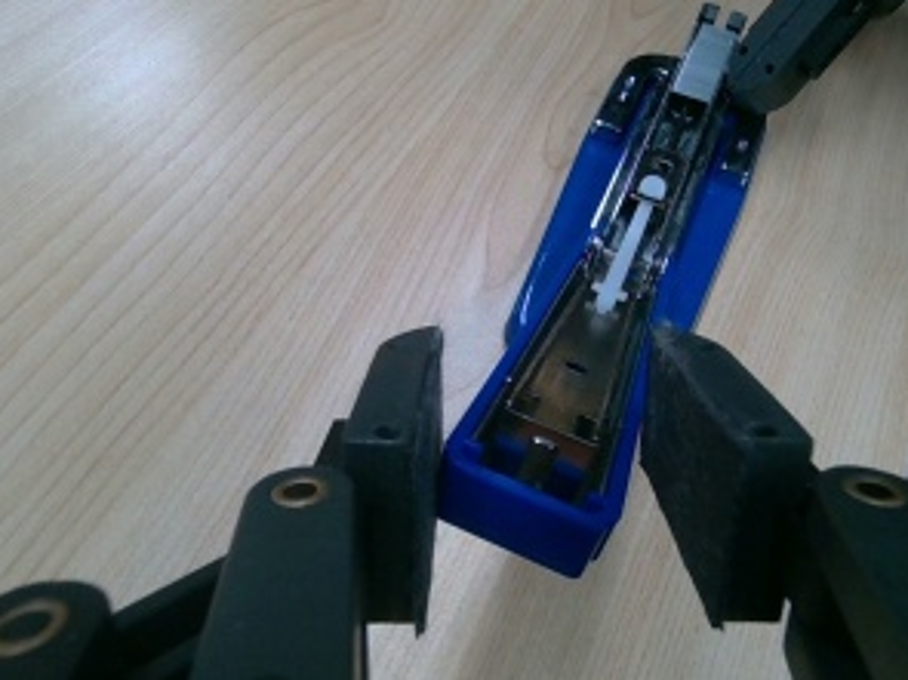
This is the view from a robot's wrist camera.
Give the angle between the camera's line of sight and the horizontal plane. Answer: 60 deg
